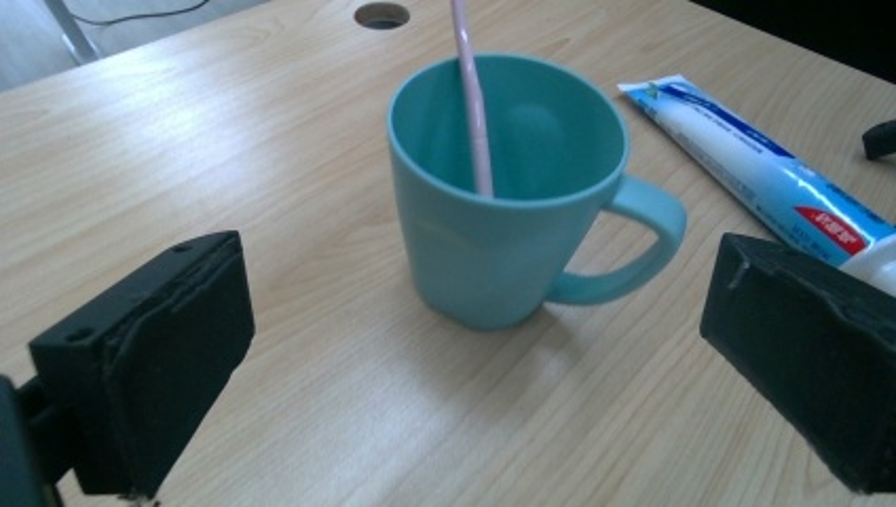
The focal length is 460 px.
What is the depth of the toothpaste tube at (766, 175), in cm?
26.1
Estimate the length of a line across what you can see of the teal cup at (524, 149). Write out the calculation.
Physical size ≈ 11.3 cm
Edge pixels: (500, 55), (563, 303)
Size in pixels = √((563 − 500)² + (303 − 55)²) = 256 px
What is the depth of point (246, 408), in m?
0.199
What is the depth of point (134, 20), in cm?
146.2
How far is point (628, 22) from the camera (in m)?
0.415
